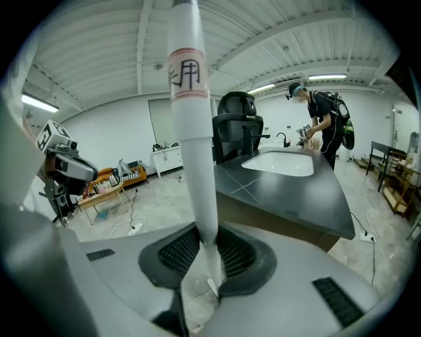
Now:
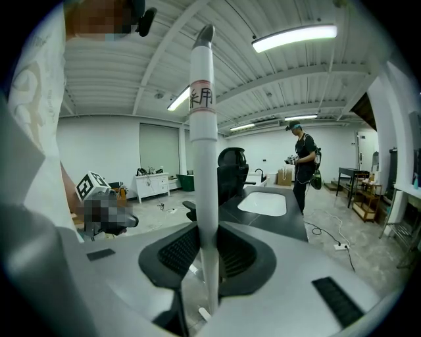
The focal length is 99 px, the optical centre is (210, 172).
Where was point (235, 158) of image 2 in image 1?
[242, 107]
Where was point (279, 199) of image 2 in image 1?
[304, 161]
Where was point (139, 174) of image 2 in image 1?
[154, 150]
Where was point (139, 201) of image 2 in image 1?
[158, 176]
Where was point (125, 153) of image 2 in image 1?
[138, 132]
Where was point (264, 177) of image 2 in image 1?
[288, 143]
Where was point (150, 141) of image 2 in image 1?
[162, 116]
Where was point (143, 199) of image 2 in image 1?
[162, 174]
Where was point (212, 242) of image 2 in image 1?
on the gripper
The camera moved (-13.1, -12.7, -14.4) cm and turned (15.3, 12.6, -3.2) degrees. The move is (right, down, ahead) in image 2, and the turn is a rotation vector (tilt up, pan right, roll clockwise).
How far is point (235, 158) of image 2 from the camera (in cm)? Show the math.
Match in image 1: (242, 107)
Lens distortion: too large to triangulate
Estimated depth ≈ 83.3 cm
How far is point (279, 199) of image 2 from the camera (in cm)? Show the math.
Match in image 1: (304, 161)
Lens distortion: too large to triangulate
Estimated depth ≈ 64.7 cm
